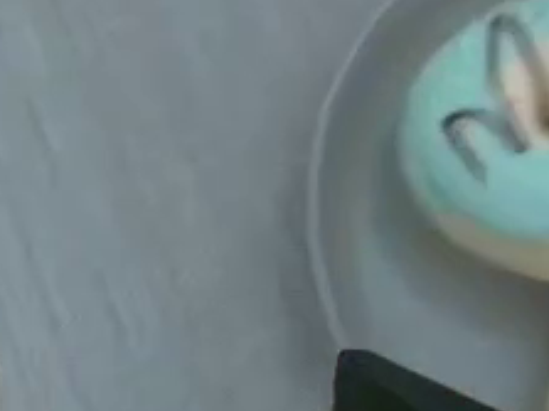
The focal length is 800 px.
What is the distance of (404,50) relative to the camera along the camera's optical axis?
242 millimetres

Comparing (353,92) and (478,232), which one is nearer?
(478,232)

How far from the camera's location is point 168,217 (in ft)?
0.762

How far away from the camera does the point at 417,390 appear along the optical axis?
0.318ft

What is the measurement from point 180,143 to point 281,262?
4.6cm

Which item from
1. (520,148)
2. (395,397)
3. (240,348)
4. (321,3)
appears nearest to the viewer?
(395,397)

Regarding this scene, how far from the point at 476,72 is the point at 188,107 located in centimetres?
8.0

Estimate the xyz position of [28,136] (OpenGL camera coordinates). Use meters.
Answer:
(-0.075, 0.021, -0.235)

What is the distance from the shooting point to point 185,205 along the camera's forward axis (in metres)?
0.234

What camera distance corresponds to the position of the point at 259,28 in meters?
0.255

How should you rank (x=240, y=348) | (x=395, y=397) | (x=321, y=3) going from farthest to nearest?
(x=321, y=3), (x=240, y=348), (x=395, y=397)

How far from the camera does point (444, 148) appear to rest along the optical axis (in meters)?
0.207

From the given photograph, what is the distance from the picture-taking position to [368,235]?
0.754 ft

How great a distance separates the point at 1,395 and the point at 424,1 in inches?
6.41

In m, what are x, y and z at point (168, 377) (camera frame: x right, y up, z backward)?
(-0.029, -0.047, -0.217)

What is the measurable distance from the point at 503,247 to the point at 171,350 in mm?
87

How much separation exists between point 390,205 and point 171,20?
0.288 feet

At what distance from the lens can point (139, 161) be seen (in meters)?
0.237

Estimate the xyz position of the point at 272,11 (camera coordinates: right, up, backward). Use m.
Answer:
(-0.002, 0.060, -0.258)

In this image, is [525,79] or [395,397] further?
[525,79]

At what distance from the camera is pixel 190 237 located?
0.231m

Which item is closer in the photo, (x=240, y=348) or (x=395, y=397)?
(x=395, y=397)

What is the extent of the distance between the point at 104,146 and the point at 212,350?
0.069 meters
